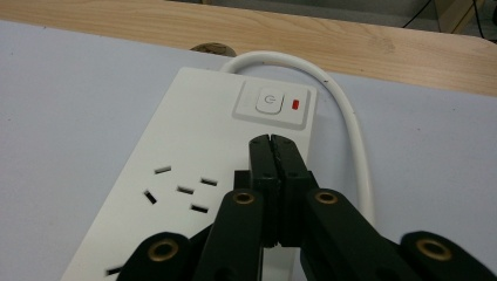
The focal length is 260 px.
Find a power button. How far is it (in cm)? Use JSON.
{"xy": [270, 101], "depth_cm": 13.7}
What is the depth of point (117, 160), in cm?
15.1
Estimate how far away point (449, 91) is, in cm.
17.1
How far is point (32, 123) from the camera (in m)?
0.17
